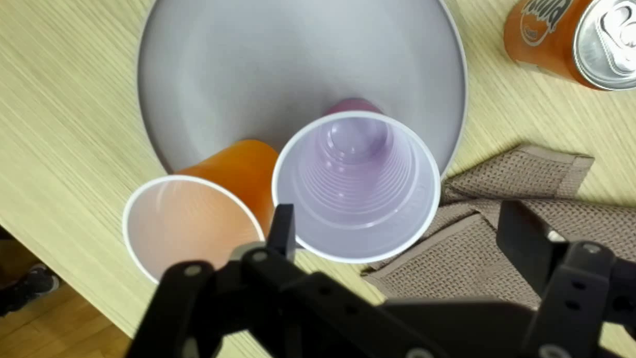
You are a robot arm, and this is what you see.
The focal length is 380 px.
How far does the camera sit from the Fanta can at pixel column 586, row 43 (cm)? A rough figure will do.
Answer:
roughly 18 cm
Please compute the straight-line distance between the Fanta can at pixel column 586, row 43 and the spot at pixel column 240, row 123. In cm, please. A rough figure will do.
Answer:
roughly 24 cm
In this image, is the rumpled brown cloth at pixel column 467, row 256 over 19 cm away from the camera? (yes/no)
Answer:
yes
